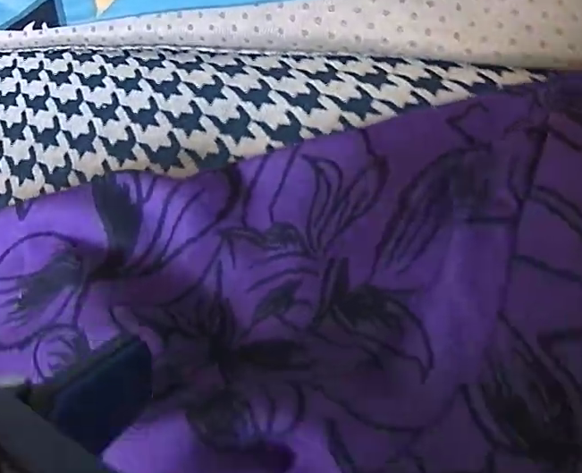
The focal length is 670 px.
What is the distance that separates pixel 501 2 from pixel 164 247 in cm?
18.1

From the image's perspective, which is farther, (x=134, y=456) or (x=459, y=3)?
(x=459, y=3)

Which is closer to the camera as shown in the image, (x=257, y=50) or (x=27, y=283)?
(x=27, y=283)

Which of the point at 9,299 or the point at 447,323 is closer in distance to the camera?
the point at 447,323

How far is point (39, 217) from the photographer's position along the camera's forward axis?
255mm

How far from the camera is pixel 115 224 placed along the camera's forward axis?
0.820 feet

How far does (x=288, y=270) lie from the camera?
0.750 ft

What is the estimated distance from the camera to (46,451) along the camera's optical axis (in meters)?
0.080

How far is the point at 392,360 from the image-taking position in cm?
19.6

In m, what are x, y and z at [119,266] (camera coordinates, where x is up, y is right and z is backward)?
(-0.011, -0.064, -0.243)

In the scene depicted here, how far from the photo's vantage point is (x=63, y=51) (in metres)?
0.382

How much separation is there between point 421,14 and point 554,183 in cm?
11.9

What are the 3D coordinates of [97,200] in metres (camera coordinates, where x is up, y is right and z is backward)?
(0.013, -0.076, -0.255)

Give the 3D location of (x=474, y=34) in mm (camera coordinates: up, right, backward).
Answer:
(92, 83, -286)

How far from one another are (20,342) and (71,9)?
21.3 cm

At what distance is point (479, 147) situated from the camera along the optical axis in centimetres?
23.3

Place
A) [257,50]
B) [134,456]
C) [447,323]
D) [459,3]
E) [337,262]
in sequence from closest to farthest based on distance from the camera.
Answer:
[134,456] → [447,323] → [337,262] → [459,3] → [257,50]

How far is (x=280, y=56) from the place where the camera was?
1.100ft

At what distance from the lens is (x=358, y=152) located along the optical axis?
9.82 inches

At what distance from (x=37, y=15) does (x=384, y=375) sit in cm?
30.7

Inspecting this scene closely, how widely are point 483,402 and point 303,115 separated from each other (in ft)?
0.516

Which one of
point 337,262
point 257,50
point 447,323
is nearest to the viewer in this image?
point 447,323

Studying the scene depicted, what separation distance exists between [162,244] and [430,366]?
0.112 metres
